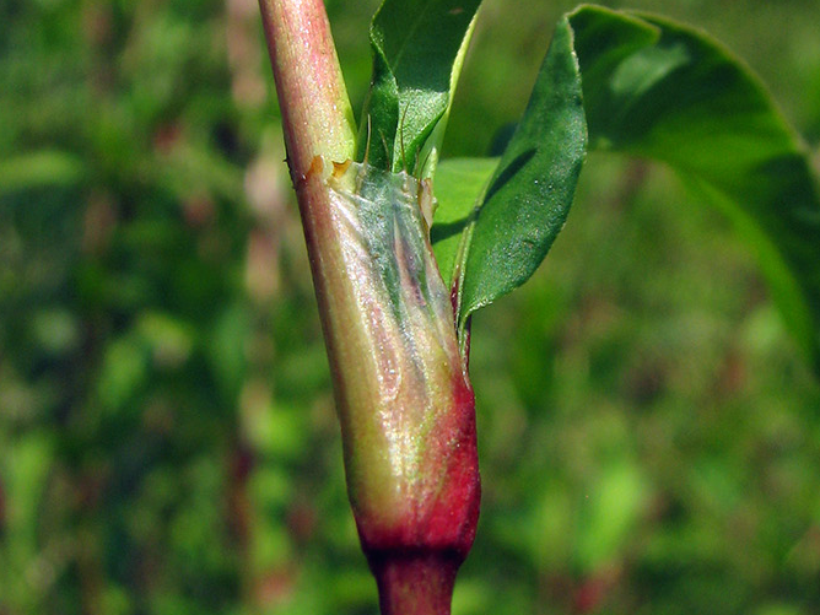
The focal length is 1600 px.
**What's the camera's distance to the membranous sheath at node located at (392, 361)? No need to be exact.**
7 centimetres

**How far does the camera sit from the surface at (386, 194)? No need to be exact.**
7 centimetres

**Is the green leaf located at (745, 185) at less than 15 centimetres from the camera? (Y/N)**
Y

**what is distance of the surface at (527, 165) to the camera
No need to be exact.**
7 centimetres

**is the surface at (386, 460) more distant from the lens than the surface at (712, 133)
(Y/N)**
N

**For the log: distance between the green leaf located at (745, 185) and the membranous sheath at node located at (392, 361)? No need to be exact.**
3 centimetres

